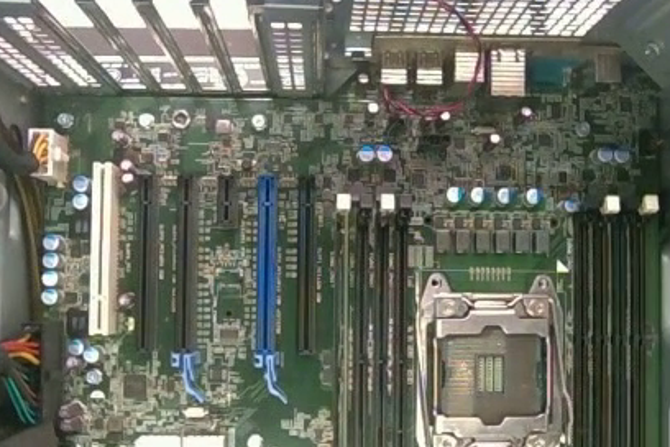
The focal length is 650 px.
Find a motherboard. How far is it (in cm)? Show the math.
Pixel: (316, 298)
Opposite edges: (68, 355), (656, 333)
Span in pixels = √((656 − 68)² + (355 − 333)²) = 588 px
Actual span ≈ 30.3 cm
Depth = focal length × actual span ÷ span in pixels = 650 × 30.3 ÷ 588 = 33.5 cm
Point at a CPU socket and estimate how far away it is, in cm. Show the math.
Pixel: (491, 377)
Opposite edges: (417, 373), (565, 373)
Span in pixels = 565 − 417 = 148 px
Actual span ≈ 7.8 cm
Depth = focal length × actual span ÷ span in pixels = 650 × 7.8 ÷ 148 = 34.3 cm
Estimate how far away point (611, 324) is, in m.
0.337
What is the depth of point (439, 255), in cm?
33.8
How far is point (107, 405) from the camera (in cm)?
33.1
